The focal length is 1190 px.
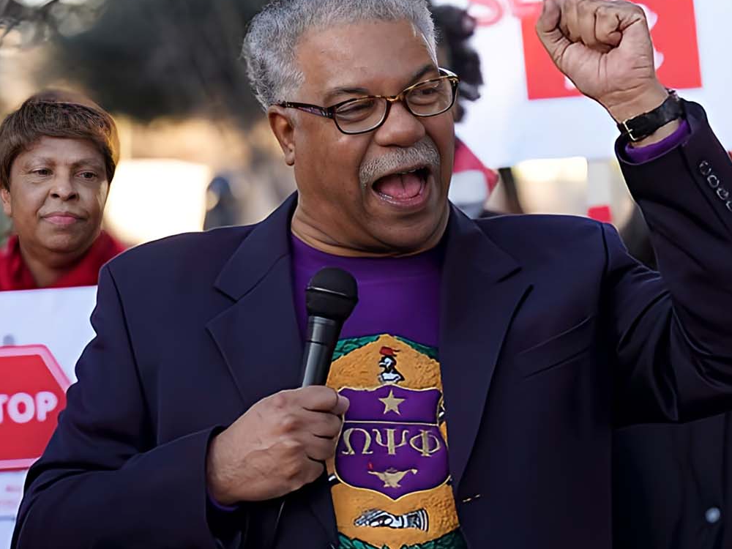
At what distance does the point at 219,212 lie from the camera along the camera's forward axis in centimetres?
324

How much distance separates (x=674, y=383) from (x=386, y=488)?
0.54 metres

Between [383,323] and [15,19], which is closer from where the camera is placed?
[383,323]

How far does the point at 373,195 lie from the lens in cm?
221

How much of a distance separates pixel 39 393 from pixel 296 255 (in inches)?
47.1

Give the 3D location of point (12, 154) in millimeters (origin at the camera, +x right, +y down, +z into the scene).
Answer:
(-938, -317, 3132)

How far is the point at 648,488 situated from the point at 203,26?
1755 millimetres

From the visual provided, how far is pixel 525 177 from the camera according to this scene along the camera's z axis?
129 inches

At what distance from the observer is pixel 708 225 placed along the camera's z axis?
6.14 feet

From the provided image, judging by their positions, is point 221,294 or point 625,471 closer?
point 221,294

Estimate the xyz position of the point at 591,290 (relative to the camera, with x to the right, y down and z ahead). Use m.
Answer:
(0.42, 0.03, 2.21)

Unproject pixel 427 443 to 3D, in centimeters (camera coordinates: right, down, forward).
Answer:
(11, 30, 213)

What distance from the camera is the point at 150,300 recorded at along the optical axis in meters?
2.27

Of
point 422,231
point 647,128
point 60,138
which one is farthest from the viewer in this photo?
point 60,138

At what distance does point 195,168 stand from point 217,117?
15cm

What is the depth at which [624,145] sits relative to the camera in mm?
1912

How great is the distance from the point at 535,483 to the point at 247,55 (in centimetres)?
110

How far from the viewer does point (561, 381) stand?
2.16m

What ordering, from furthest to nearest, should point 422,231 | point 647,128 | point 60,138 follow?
1. point 60,138
2. point 422,231
3. point 647,128

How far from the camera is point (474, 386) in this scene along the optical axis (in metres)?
2.11

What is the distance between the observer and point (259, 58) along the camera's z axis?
2452 millimetres

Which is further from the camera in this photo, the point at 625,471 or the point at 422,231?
the point at 625,471

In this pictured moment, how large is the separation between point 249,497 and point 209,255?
589 millimetres
